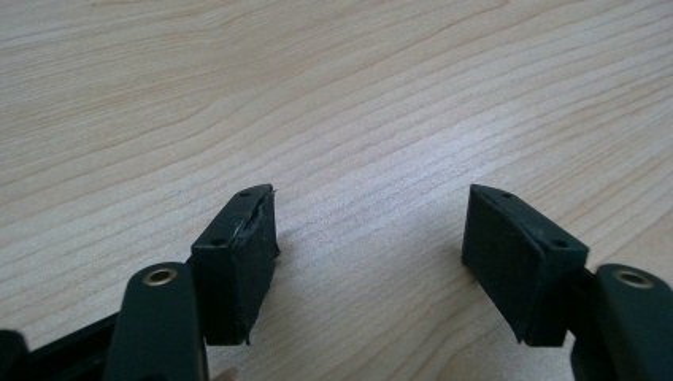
Comparing how far the surface at (364, 319) and the surface at (349, 94) are from the camera, the nearer is the surface at (364, 319).
The camera is separated from the surface at (359, 304) by 100 mm.
The estimated depth of the surface at (164, 130) from the camera is 132 mm.
The scene depth at the surface at (569, 208) is 115 mm.
From where the picture was taken, the surface at (129, 189) is about 119 mm away.
The estimated distance from the surface at (569, 208) to the surface at (129, 189) is 150 mm.
Taking depth into account, the surface at (364, 319) and the surface at (164, 130) are 101 mm apart.
